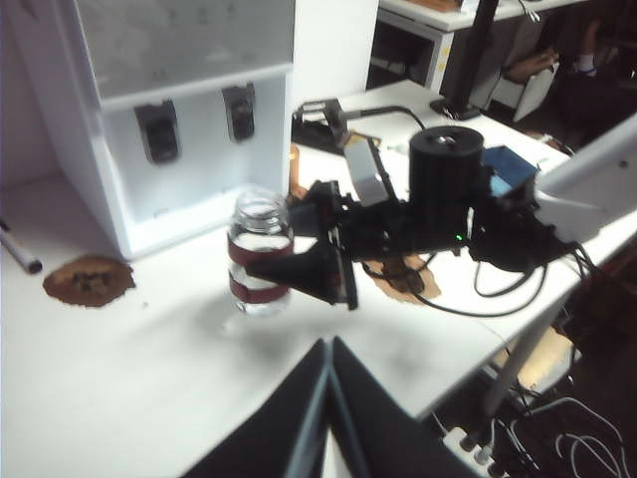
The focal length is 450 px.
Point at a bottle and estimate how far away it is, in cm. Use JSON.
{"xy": [260, 234], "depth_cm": 40.0}
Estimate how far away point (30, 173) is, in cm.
69.4
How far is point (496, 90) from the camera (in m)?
2.507
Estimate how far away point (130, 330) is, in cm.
50.8
